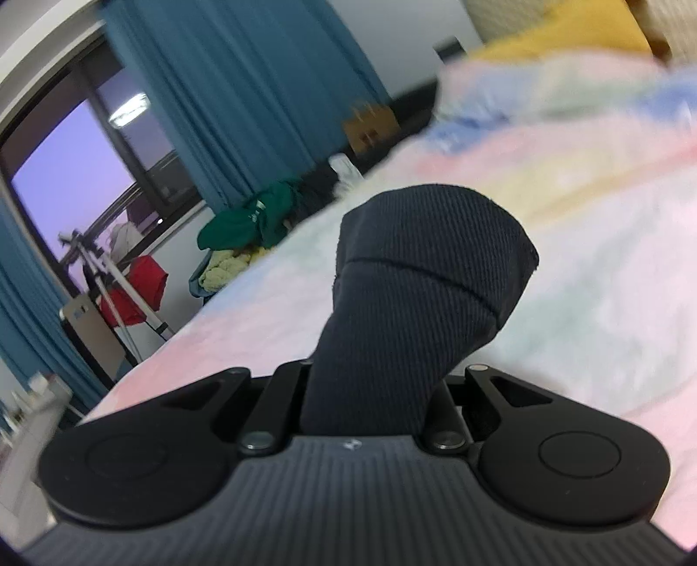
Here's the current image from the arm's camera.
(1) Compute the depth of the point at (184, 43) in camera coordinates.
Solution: 1.385 metres or so.
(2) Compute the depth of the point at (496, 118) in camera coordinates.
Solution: 0.697 metres or so.
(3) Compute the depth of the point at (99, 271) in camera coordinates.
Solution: 1.131 metres or so.
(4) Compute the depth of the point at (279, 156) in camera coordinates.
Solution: 1.834 metres or so.
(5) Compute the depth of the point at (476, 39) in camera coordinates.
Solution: 1.137 metres or so.
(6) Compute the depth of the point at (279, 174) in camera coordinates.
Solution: 1.855 metres or so.
